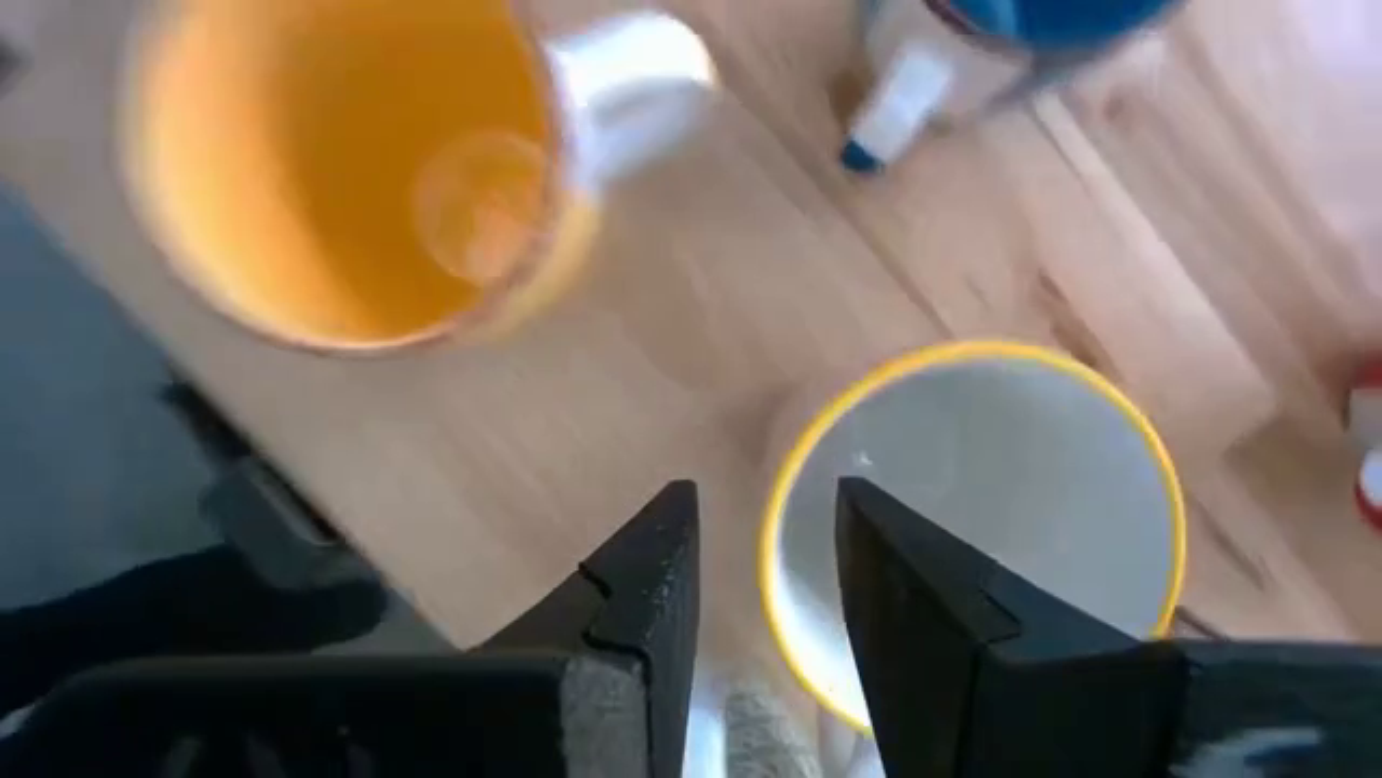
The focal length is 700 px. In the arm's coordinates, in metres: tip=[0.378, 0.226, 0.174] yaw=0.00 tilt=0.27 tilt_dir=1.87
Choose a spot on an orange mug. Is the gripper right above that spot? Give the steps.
Orange mug: pixel (348, 161)
Spot straight below the gripper: (769, 404)
Error right in the image ≈ -0.119 m
Error up in the image ≈ 0.074 m
Image right, in the arm's axes = (cos(yaw), sin(yaw)) = (cos(0.00), sin(0.00)) = (1.000, 0.000)
Image up, in the arm's axes = (-sin(yaw), cos(yaw)) = (0.000, 1.000)
Move = error right × image right + error up × image up = -0.119 × (1.000, 0.000) + 0.074 × (0.000, 1.000) = (-0.119, 0.074) m
Target = tip + move = (0.378, 0.226) + (-0.119, 0.074) = (0.259, 0.300) m
Length of the move = √((-0.119)² + 0.074²) = 0.140 m
Lined up (within 0.02 m)? 0.140 ≥ 0.02, so no
